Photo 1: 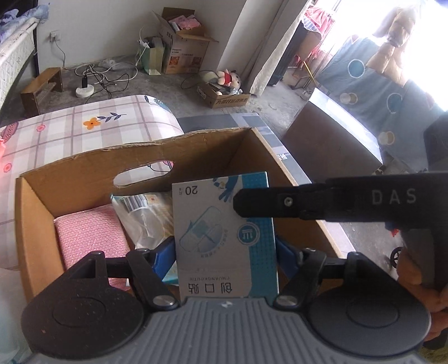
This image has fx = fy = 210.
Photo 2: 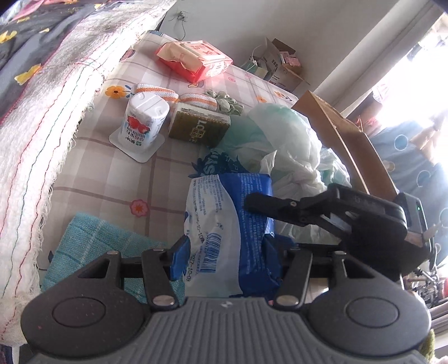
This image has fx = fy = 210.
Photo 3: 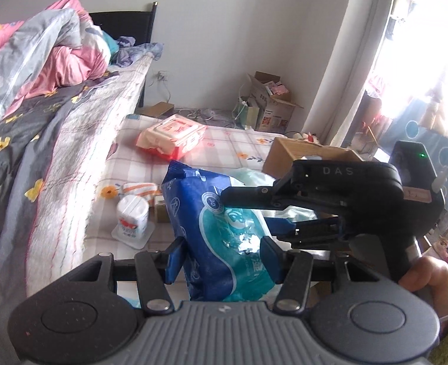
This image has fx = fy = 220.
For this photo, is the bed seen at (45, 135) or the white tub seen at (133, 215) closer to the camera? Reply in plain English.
The white tub is closer to the camera.
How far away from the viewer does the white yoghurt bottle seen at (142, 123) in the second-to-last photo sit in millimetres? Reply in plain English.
Roughly 210 mm from the viewpoint.
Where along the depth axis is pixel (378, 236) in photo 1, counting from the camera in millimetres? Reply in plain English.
1230 mm, roughly.
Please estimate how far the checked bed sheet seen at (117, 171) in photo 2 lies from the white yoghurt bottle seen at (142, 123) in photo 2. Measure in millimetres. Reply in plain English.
approx 63 mm
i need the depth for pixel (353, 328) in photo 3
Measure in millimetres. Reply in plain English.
Approximately 43 mm.
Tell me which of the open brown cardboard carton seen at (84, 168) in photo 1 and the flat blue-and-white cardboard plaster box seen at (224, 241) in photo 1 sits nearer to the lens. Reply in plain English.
The flat blue-and-white cardboard plaster box is nearer the lens.
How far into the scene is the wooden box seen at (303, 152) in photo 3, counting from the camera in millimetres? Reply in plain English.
550 mm.
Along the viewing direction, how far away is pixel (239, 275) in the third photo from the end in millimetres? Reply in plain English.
Its depth is about 121 mm.
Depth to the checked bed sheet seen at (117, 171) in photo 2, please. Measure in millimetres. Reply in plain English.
221 mm, roughly.
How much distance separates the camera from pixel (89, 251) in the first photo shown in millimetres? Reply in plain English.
Depth: 189 mm.
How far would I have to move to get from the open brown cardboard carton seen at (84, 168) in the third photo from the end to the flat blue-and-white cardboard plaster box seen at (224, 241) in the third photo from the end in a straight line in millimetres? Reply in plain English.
Approximately 159 mm.
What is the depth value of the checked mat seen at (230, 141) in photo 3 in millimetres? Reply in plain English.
Approximately 680 mm.
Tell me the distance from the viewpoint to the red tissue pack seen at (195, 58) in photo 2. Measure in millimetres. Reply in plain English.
Looks like 366 mm.
